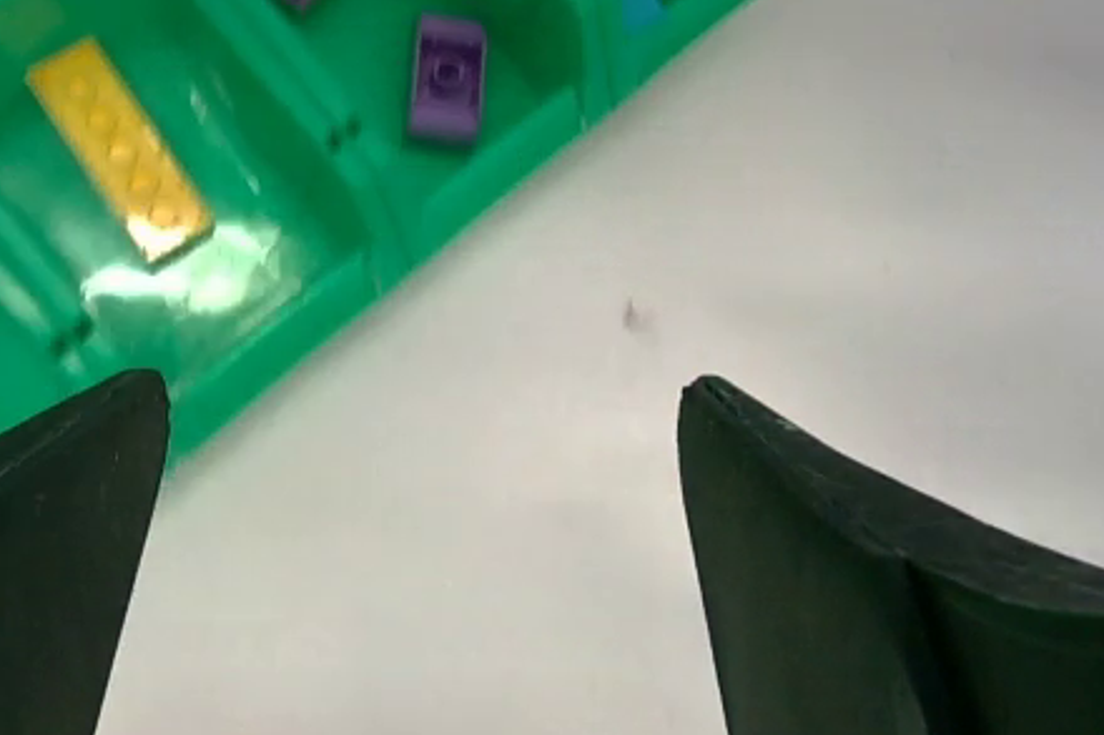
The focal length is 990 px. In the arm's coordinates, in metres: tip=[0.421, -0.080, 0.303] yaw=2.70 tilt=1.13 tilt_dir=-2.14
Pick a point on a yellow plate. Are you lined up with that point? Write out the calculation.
Yellow plate: pixel (116, 149)
Where the gripper would land if lowered straight down: (275, 468)
Offset right in the image ≈ -0.074 m
Offset up in the image ≈ 0.130 m
Image right, in the arm's axes = (cos(yaw), sin(yaw)) = (cos(2.70), sin(2.70)) = (-0.904, 0.427)
Image up, in the arm's axes = (-sin(yaw), cos(yaw)) = (-0.427, -0.904)
Move = offset right × image right + offset up × image up = -0.074 × (-0.904, 0.427) + 0.130 × (-0.427, -0.904) = (0.011, -0.149) m
Target = tip + move = (0.421, -0.080) + (0.011, -0.149) = (0.432, -0.229) m
Distance to move = √(0.011² + (-0.149)²) = 0.149 m
Lined up (within 0.02 m)? 0.149 ≥ 0.02, so no
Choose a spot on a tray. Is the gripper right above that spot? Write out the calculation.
Tray: pixel (462, 204)
Where the gripper would land if lowered straight down: (275, 468)
Offset right in the image ≈ 0.069 m
Offset up in the image ≈ 0.108 m
Image right, in the arm's axes = (cos(yaw), sin(yaw)) = (cos(2.70), sin(2.70)) = (-0.904, 0.427)
Image up, in the arm's axes = (-sin(yaw), cos(yaw)) = (-0.427, -0.904)
Move = offset right × image right + offset up × image up = 0.069 × (-0.904, 0.427) + 0.108 × (-0.427, -0.904) = (-0.108, -0.068) m
Target = tip + move = (0.421, -0.080) + (-0.108, -0.068) = (0.313, -0.148) m
Distance to move = √((-0.108)² + (-0.068)²) = 0.128 m
Lined up (within 0.02 m)? 0.128 ≥ 0.02, so no
